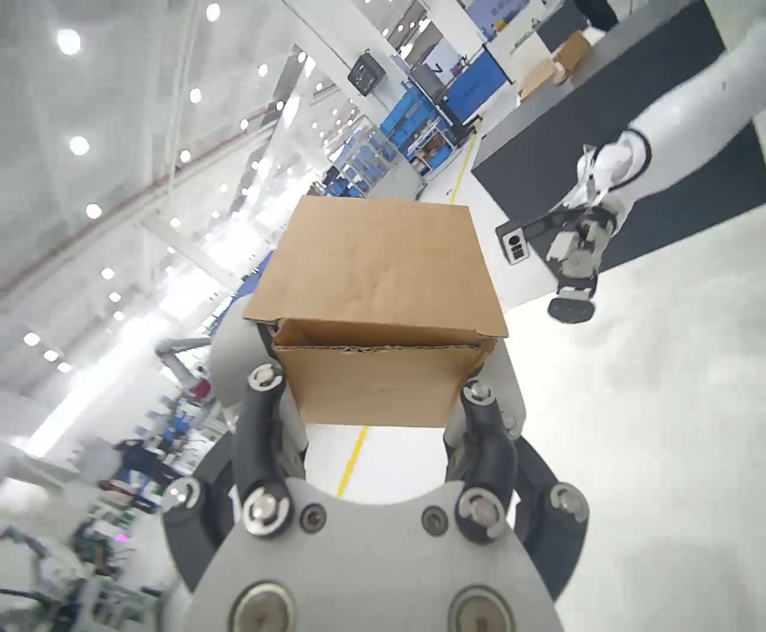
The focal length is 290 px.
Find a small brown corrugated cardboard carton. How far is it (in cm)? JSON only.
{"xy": [379, 303], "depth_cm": 9.4}
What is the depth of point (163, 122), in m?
5.024
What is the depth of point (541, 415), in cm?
52.4
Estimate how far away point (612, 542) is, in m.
0.337
